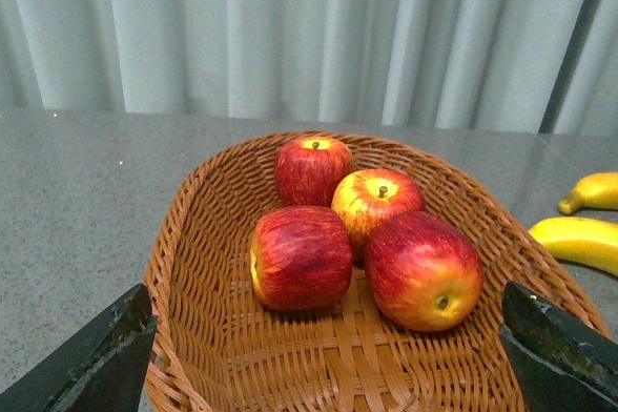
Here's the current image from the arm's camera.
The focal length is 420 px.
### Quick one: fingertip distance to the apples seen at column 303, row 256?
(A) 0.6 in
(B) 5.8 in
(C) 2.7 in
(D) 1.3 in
(B) 5.8 in

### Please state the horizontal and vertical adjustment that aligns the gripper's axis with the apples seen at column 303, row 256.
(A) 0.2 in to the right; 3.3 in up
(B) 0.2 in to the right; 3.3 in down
(B) 0.2 in to the right; 3.3 in down

